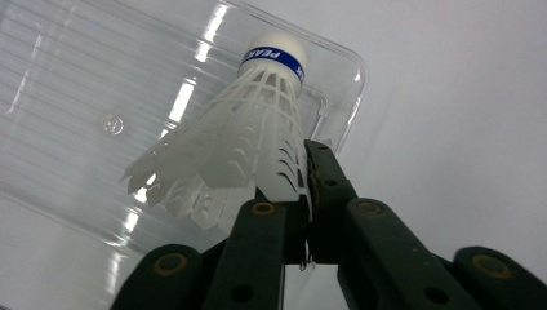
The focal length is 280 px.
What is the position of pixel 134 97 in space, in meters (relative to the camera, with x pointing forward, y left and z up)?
(0.185, 0.092, 0.038)

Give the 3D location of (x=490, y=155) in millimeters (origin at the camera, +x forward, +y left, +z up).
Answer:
(188, -147, 0)

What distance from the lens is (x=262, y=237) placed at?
64mm

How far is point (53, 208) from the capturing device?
18.9 centimetres

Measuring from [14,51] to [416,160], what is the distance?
10.88 inches

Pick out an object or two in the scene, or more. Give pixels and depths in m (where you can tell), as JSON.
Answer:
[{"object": "white plastic shuttlecock", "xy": [250, 136], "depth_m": 0.085}, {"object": "clear plastic tray", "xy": [79, 97]}]

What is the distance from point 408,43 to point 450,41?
1.12 inches

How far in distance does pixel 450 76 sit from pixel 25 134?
0.944 feet

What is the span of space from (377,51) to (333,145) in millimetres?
69

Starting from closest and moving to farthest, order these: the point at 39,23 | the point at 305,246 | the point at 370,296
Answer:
the point at 370,296 < the point at 305,246 < the point at 39,23

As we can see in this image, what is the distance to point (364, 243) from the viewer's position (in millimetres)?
62

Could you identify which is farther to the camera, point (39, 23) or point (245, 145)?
point (39, 23)

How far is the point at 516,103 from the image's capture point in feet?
0.610

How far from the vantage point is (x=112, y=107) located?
186 millimetres

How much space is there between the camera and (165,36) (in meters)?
0.184

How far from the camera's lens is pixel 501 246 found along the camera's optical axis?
0.625ft

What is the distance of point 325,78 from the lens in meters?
0.186
